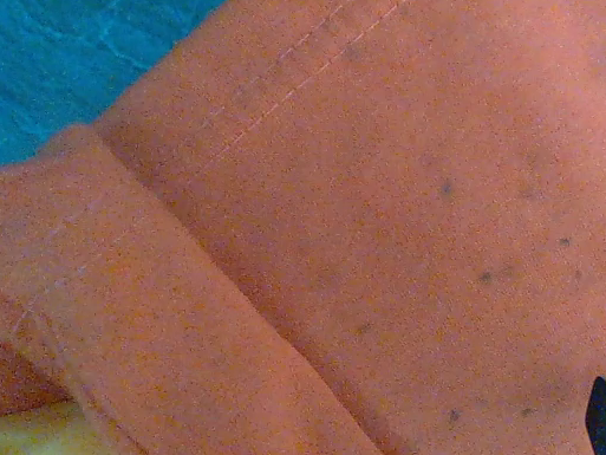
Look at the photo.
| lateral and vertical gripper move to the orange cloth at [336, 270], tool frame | Left 5 mm / up 25 mm. |
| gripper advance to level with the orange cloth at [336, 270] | 10 mm. |
